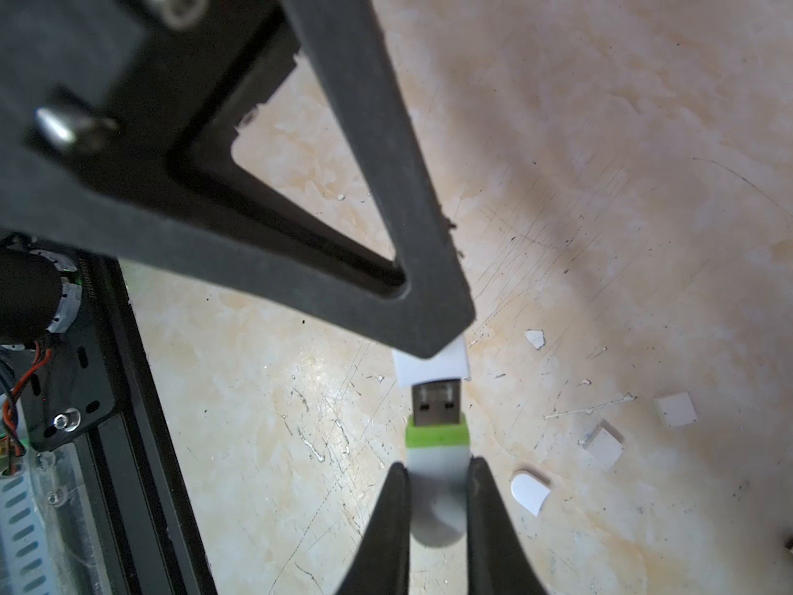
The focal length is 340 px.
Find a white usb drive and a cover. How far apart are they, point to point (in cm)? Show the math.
White usb drive: pixel (438, 497), depth: about 9.0 cm
Cover: pixel (433, 365), depth: about 7.7 cm
Difference across the image: about 3.6 cm
Depth difference = 9.0 - 7.7 = 1.3 cm
Total distance = sqrt(difference across the image^2 + depth difference^2) = sqrt(3.6^2 + 1.3^2) = 3.8 cm
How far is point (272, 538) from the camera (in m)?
0.224
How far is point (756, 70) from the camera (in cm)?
23.3
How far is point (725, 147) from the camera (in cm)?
22.8
